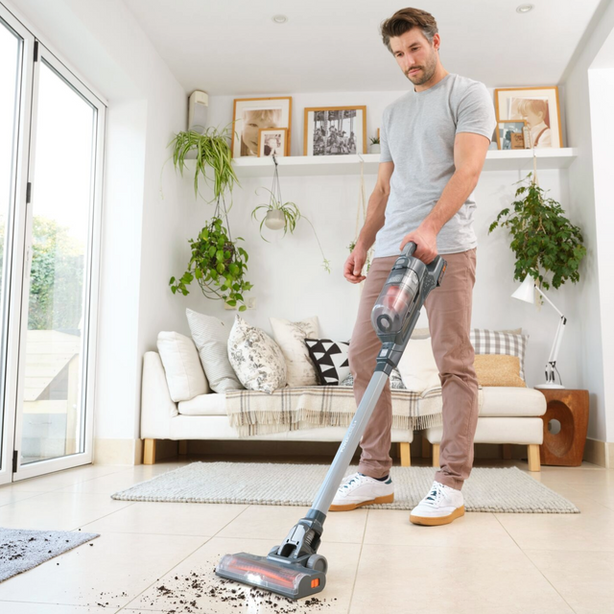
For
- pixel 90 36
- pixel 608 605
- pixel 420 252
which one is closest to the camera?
pixel 608 605

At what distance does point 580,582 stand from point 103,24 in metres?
2.89

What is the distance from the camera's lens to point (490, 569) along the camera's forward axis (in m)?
1.31

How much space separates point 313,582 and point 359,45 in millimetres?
3153

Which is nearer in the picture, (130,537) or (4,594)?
(4,594)

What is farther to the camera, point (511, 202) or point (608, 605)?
point (511, 202)

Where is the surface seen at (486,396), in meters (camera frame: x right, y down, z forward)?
(0.87, 0.43, 2.95)

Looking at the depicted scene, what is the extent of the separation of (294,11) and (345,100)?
1.01 meters

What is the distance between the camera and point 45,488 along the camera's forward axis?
7.63ft

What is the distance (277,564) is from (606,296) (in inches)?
108

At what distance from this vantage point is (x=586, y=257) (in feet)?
11.5

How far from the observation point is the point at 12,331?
248cm

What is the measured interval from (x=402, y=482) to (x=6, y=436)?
5.24ft

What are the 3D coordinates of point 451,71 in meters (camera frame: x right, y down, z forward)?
(0.91, -1.49, 3.85)

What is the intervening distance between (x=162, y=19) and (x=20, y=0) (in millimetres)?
911

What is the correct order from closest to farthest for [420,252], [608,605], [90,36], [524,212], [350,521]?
[608,605] → [420,252] → [350,521] → [90,36] → [524,212]

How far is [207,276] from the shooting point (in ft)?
12.5

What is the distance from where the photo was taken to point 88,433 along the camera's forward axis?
3104 millimetres

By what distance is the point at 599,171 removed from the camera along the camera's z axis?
11.0 ft

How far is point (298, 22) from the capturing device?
10.8ft

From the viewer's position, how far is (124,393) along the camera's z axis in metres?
3.15

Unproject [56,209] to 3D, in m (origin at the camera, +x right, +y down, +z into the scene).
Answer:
(-1.18, -0.46, 2.86)

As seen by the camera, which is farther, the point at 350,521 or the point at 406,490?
the point at 406,490
